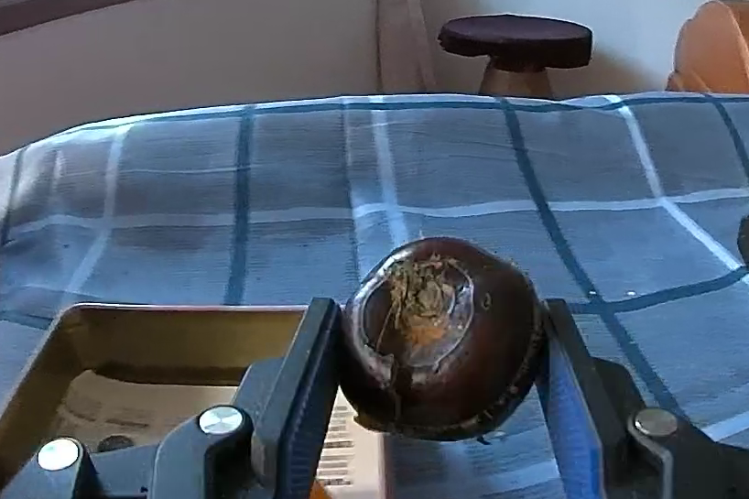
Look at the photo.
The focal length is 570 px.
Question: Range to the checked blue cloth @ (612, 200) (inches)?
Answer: approx. 16 in

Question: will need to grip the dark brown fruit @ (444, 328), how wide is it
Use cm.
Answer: approx. 4 cm

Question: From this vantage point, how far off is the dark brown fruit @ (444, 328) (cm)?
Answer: approx. 10 cm

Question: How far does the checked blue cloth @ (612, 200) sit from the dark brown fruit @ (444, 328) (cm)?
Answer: approx. 33 cm

